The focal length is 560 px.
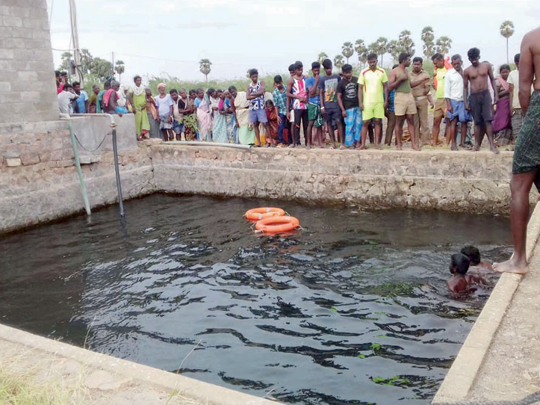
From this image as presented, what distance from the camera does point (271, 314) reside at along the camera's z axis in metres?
6.64

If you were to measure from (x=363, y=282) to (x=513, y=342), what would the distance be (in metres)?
3.69

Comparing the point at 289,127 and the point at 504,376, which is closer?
the point at 504,376

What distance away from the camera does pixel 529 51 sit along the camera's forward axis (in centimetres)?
449

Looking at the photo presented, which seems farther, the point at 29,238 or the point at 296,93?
the point at 296,93

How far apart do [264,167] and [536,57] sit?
853 centimetres

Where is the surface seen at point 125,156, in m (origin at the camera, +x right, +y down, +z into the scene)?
(-3.53, -1.12, 13.58)

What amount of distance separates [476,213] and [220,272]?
17.3ft

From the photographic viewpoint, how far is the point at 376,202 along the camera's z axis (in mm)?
11473

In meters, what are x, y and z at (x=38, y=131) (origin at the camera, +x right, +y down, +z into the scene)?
(-4.79, -1.48, 11.48)

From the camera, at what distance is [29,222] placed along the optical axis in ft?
36.7

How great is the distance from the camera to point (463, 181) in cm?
1057

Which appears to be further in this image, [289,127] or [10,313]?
[289,127]

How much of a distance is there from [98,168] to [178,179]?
2.07 m

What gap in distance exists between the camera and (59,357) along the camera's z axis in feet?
13.3

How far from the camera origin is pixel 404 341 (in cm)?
565

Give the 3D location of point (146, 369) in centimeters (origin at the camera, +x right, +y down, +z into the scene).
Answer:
(-84, 113, 375)

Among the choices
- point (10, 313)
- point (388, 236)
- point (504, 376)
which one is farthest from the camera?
point (388, 236)

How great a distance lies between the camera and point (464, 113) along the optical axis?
11258 millimetres

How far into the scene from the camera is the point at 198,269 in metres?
8.44

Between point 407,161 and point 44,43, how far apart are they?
785cm

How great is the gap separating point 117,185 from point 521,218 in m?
9.59

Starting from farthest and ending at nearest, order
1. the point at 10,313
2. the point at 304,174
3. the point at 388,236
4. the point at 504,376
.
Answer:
the point at 304,174 > the point at 388,236 > the point at 10,313 > the point at 504,376
